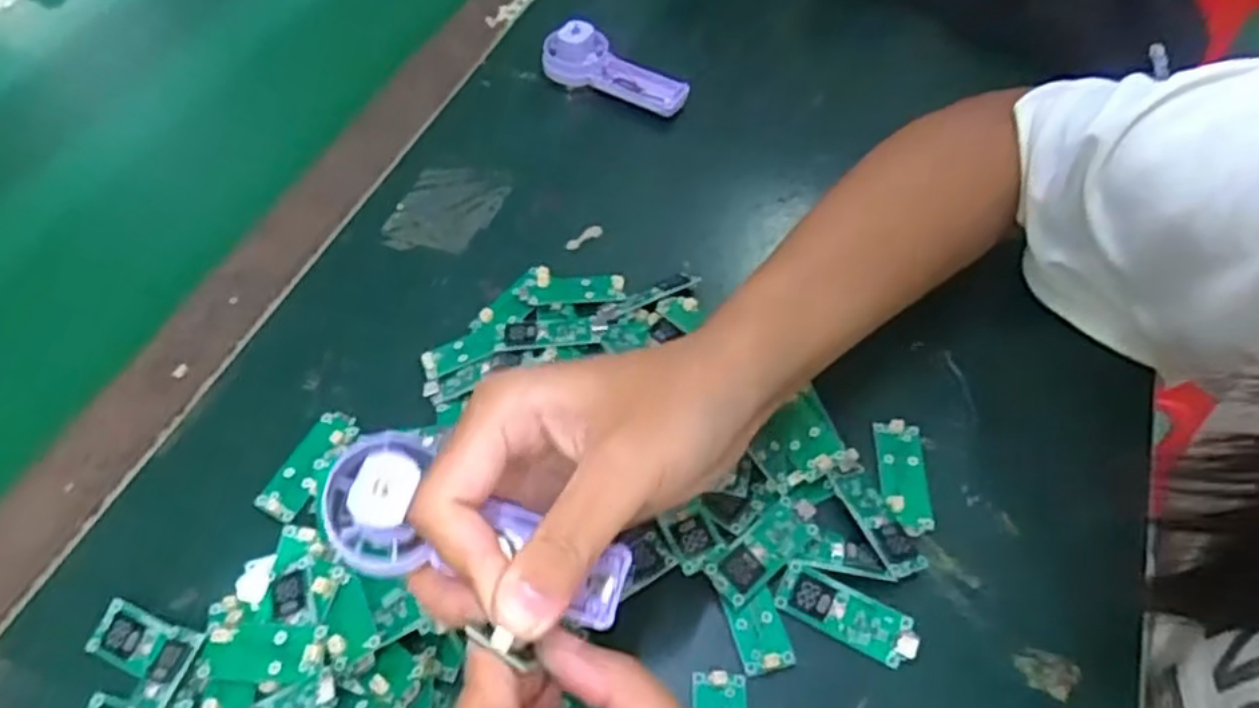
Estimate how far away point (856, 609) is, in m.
0.313
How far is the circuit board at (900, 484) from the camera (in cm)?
35.0
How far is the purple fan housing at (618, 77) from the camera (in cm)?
50.2
